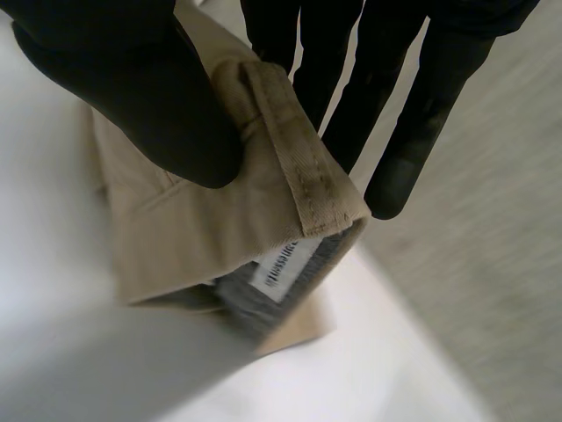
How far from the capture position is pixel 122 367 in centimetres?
21.4

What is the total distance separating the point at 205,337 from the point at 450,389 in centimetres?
48.4

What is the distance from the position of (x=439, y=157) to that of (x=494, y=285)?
0.24 m

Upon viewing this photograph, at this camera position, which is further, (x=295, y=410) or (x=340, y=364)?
(x=340, y=364)

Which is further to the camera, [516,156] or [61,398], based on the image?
[516,156]

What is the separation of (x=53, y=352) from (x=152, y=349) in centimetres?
6.0

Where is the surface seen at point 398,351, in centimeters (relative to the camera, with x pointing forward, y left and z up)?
(51.3, -17.9, -21.3)

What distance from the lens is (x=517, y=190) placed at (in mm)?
582

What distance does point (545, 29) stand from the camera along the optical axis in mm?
561

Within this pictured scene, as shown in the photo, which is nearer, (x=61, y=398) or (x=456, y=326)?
(x=61, y=398)

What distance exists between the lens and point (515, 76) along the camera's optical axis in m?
0.58

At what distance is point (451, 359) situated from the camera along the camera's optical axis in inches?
25.01

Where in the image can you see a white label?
(280, 266)

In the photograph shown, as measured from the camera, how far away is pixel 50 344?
0.644 feet

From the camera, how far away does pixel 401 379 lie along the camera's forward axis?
459 millimetres

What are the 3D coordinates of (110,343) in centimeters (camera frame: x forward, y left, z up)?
(21.8, 10.7, -8.6)

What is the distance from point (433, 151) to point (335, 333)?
41.2cm

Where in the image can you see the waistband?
(303, 157)

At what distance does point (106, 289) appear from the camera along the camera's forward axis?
24.3cm
